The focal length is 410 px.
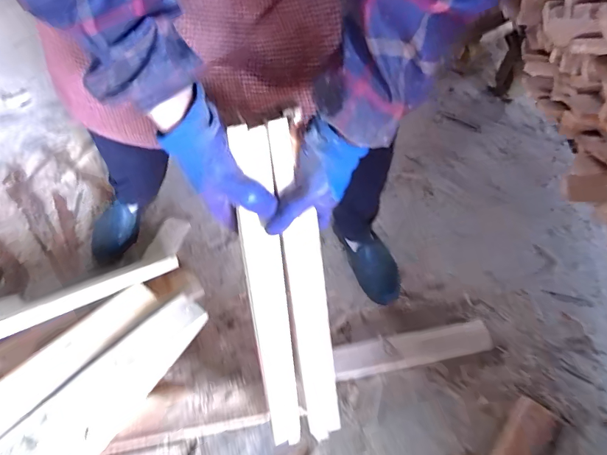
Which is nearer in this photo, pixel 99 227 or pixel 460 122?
pixel 99 227

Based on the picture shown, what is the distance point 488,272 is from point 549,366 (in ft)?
0.735

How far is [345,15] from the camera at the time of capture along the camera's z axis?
0.332 metres

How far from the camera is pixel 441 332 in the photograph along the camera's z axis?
0.857m

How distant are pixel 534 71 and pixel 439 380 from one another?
2.198 ft

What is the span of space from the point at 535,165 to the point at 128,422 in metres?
1.109

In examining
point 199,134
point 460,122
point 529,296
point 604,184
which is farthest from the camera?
point 460,122

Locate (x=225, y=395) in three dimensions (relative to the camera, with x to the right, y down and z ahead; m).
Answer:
(-0.134, 0.291, 0.714)

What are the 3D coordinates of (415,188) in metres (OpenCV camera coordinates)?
(0.289, -0.102, 1.069)

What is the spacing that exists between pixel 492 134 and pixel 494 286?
18.23 inches

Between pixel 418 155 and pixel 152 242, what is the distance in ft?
2.324

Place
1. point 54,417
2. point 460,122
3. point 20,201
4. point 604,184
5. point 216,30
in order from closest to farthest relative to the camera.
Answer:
point 216,30
point 54,417
point 604,184
point 20,201
point 460,122

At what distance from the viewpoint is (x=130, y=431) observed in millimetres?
660

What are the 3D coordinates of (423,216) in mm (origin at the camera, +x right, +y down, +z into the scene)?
(297, -27, 1023)

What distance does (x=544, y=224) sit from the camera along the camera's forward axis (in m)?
1.021

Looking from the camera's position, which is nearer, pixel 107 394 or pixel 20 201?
pixel 107 394

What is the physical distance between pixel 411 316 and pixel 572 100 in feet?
1.691

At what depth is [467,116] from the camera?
1218 mm

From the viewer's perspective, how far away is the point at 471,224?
1.009 m

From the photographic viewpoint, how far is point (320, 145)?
394 mm

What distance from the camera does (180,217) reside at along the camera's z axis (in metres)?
0.975

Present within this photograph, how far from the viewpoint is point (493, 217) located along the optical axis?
40.18 inches

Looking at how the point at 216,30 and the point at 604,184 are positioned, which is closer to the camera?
the point at 216,30
